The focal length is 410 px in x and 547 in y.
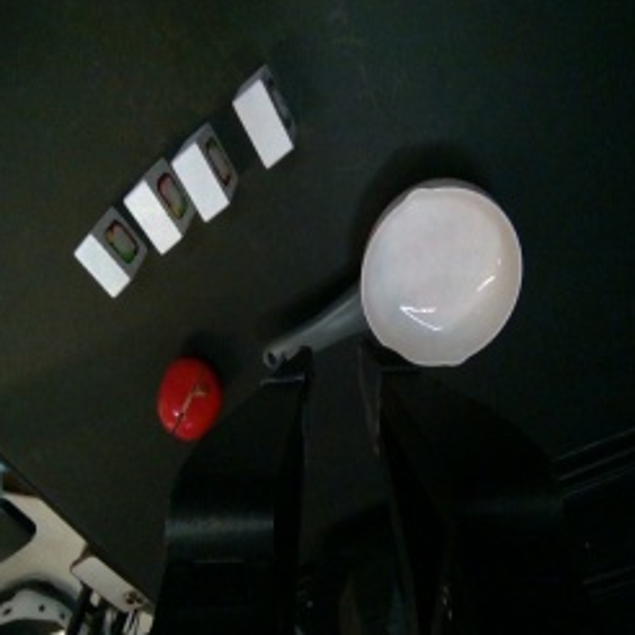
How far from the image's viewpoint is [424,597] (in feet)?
0.324

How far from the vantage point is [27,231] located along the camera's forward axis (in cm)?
31.3

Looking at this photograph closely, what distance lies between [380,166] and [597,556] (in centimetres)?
46.2

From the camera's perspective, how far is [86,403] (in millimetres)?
390

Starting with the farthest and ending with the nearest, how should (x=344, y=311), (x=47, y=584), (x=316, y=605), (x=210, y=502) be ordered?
(x=47, y=584) → (x=316, y=605) → (x=344, y=311) → (x=210, y=502)

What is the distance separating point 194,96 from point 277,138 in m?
0.069

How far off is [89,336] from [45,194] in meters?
0.099

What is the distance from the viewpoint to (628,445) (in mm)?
412

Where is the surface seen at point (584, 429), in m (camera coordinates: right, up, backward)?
(0.267, -0.084, -0.402)

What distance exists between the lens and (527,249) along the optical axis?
31.6 centimetres

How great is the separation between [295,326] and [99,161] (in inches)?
6.89

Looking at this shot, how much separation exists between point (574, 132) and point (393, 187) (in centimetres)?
12.7

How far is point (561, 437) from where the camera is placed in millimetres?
406

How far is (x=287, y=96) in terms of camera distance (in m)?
0.268

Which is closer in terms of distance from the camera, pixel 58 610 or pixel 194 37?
pixel 194 37

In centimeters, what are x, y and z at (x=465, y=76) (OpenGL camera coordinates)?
(9.7, 11.8, -26.2)

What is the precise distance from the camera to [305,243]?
31.5 centimetres

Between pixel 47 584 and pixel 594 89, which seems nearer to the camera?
pixel 594 89

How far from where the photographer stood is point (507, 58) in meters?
0.258

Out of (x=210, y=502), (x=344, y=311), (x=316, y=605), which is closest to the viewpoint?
(x=210, y=502)

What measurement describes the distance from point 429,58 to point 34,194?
29.3 cm

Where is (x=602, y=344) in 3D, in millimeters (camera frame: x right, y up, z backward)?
(254, -18, -358)

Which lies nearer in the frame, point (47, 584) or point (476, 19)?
point (476, 19)
